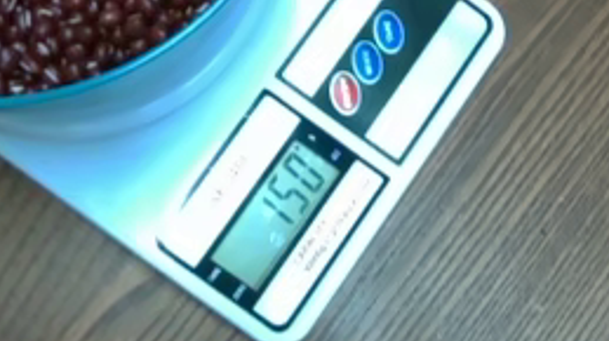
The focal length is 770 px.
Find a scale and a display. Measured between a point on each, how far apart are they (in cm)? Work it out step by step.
Scale: pixel (243, 156), depth ≈ 27.0 cm
Display: pixel (273, 217), depth ≈ 26.9 cm
Gap in the image plane ≈ 2.4 cm
Depth gap = 27.0 − 26.9 = 0.1 cm
Distance = √(gap in the image plane² + depth gap²) = √(2.4² + 0.1²) = 2.4 cm
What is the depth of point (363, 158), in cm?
27.5
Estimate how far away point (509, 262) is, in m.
0.286
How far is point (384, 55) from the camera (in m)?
0.281
